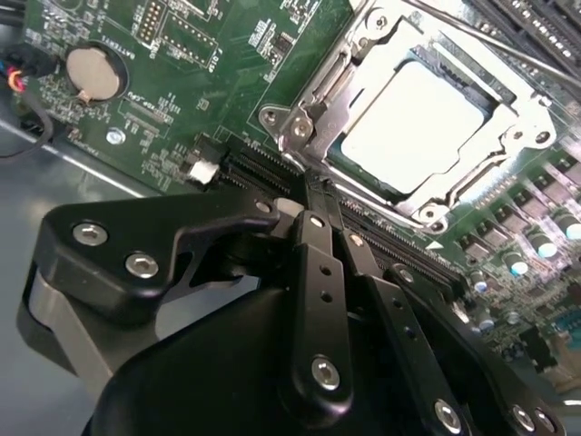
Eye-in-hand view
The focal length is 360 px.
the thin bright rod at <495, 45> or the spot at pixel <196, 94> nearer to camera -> the thin bright rod at <495, 45>
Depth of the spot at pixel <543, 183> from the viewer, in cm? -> 15 centimeters
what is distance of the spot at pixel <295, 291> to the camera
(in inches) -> 3 inches
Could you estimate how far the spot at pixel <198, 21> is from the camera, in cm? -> 13 centimeters
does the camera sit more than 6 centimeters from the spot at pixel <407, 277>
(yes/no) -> yes
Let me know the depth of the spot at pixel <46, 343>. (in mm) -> 76 millimeters
